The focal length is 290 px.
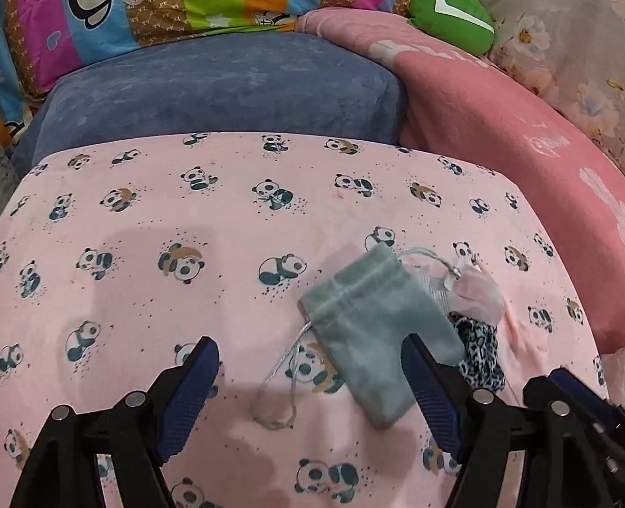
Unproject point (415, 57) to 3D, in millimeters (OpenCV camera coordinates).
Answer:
(217, -418, 491)

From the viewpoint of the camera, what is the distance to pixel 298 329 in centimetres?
17.3

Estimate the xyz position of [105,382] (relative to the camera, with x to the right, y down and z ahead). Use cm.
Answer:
(-12.4, 7.6, 13.1)

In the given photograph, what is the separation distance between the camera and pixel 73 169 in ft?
0.770

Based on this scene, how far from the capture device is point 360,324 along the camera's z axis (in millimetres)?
167

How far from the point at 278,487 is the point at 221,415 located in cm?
5.0

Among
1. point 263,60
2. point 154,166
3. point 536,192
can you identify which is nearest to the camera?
point 154,166

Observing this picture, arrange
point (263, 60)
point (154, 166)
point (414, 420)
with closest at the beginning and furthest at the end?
point (414, 420) < point (154, 166) < point (263, 60)

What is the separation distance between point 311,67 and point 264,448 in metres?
0.577

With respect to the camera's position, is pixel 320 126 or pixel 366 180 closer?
pixel 366 180

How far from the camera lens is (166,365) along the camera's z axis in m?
0.146

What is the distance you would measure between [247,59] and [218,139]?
33.2 centimetres

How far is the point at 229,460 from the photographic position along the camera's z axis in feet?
0.399

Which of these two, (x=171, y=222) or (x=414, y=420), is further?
(x=171, y=222)

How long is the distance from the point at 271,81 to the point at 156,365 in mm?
441

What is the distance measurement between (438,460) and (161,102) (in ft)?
1.575

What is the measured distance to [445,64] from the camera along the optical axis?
0.496 metres

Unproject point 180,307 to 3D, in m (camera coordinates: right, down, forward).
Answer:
(-0.083, 0.034, 0.169)

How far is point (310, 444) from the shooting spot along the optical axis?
134 mm

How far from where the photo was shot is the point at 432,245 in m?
0.231

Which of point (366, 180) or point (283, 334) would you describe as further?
point (366, 180)

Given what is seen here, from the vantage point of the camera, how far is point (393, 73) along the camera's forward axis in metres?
0.536

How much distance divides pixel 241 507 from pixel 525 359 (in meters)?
0.227
